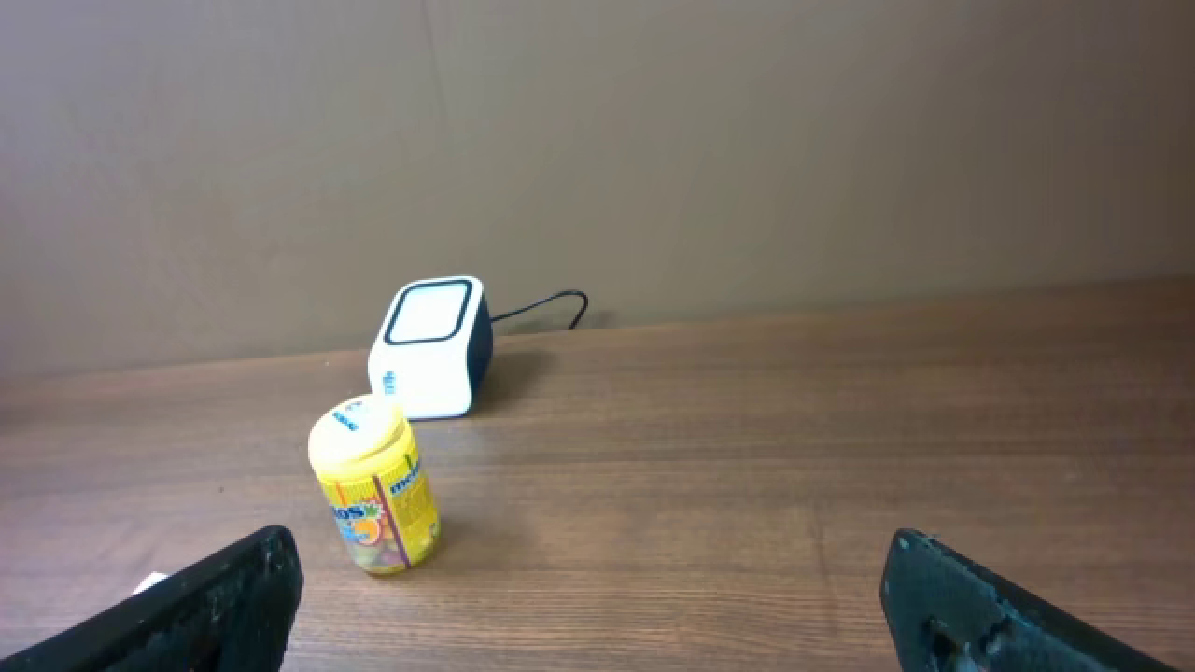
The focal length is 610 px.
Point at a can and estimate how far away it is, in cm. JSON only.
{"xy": [363, 450], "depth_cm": 32.6}
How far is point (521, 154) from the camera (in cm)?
59.0
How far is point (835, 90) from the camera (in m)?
0.527
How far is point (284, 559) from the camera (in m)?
0.091
